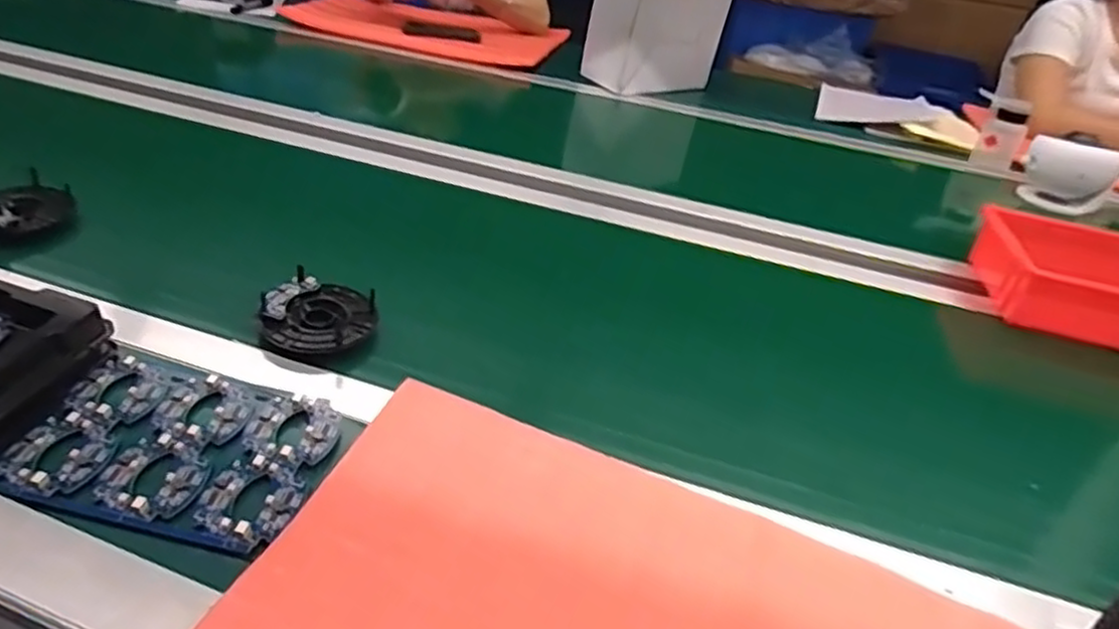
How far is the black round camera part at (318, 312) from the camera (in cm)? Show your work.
Endpoints: (258, 312), (377, 311)
True size ~ 10.7 cm
Apparent size = sqrt((377 - 258)**2 + (312 - 311)**2) = 119 px
Focal length ~ 710 px
Distance from the camera = focal length * true size / apparent size = 710 * 10.7 / 119 = 63.8 cm
